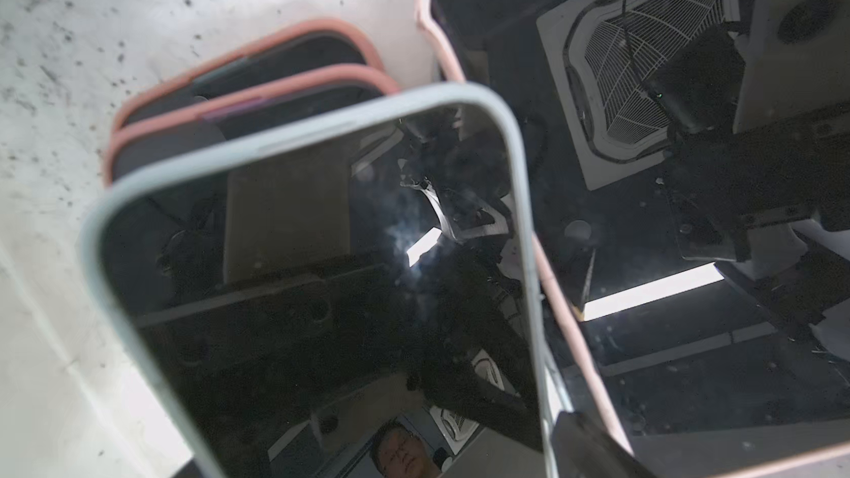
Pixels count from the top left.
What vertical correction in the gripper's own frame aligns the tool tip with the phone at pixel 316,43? Up by 8.7 cm.
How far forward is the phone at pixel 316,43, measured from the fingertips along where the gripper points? 2.8 cm.
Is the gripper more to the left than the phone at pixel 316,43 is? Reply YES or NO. NO.
